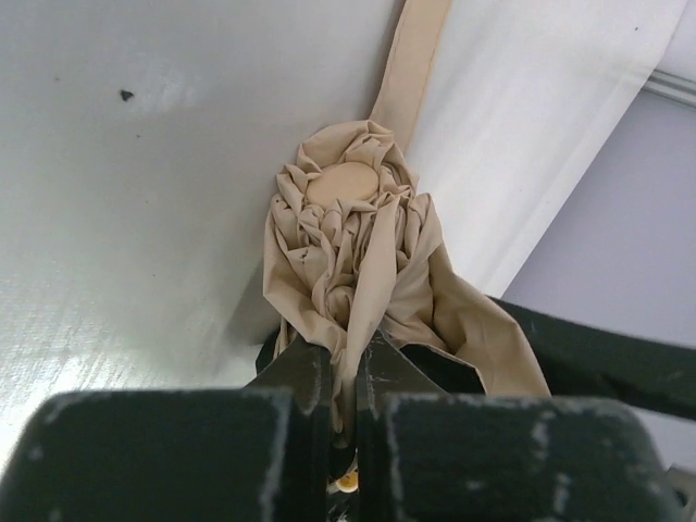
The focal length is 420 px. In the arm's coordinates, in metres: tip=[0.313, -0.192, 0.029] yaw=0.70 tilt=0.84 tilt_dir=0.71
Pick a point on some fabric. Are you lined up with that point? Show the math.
Fabric: at (353, 265)
Where the gripper would land if lowered straight down: (300, 275)
Offset right in the image ≈ -0.001 m
Offset up in the image ≈ 0.030 m
Image right, in the arm's axes = (cos(yaw), sin(yaw)) = (cos(0.70), sin(0.70)) = (0.765, 0.644)
Image up, in the arm's axes = (-sin(yaw), cos(yaw)) = (-0.644, 0.765)
Move = offset right × image right + offset up × image up = -0.001 × (0.765, 0.644) + 0.030 × (-0.644, 0.765) = (-0.020, 0.022) m
Goal = tip + move = (0.313, -0.192) + (-0.020, 0.022) = (0.293, -0.170) m
Length of the move = √((-0.020)² + 0.022²) = 0.030 m
Lined up (within 0.02 m)? 0.030 ≥ 0.02, so no
